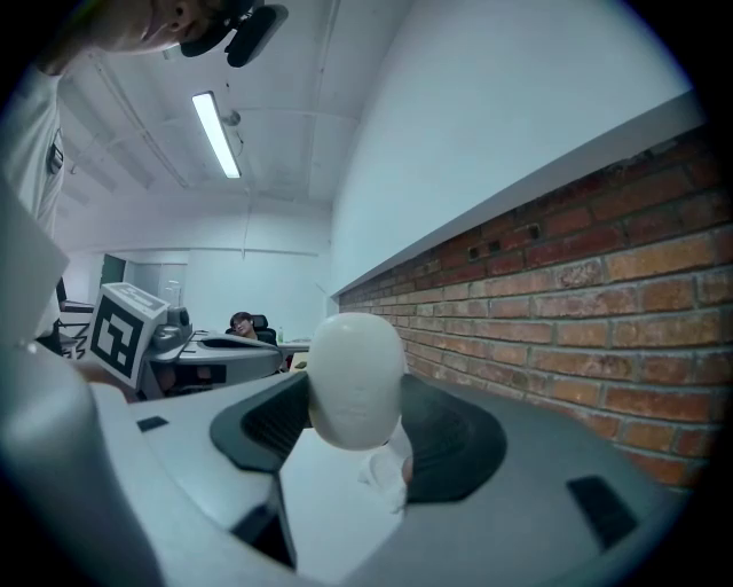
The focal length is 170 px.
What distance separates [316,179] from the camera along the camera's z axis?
7.289 feet

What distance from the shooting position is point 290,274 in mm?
2575

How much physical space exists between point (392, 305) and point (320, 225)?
230.8 centimetres

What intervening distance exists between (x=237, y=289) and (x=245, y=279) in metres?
0.199

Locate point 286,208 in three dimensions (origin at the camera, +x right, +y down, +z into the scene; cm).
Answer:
(-122.7, -142.5, 262.7)

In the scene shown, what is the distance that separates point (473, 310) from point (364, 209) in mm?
932

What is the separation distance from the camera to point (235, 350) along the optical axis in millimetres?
150

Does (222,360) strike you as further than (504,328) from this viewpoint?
No

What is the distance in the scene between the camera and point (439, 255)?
640mm

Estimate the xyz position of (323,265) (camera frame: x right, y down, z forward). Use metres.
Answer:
(-0.585, -0.438, 2.744)

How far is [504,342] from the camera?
368 millimetres

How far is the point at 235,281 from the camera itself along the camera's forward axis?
90.90 inches

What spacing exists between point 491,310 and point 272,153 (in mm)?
2735

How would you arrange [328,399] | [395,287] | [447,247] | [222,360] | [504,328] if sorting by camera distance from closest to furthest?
[328,399], [222,360], [504,328], [447,247], [395,287]

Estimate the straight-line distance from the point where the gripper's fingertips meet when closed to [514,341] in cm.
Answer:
46.7

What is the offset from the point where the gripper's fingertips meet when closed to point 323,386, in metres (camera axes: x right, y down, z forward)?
(-0.012, -0.004, -0.024)

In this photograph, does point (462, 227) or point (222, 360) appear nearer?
point (222, 360)

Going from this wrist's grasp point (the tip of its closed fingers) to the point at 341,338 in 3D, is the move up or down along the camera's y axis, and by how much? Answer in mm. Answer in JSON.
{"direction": "up", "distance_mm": 29}

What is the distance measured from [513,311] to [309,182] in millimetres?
2814

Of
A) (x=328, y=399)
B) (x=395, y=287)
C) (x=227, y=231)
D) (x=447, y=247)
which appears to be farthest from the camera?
(x=227, y=231)

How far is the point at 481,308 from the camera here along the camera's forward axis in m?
0.451

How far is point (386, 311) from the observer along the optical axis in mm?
1083

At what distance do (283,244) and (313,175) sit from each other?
1137 mm

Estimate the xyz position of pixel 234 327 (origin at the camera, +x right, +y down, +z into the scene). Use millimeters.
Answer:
(-1154, 321, 1375)

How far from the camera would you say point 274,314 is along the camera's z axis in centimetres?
244.1

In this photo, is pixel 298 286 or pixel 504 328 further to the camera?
pixel 298 286

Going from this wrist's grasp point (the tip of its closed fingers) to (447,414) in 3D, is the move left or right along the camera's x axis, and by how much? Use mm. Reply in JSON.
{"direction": "right", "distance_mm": 42}
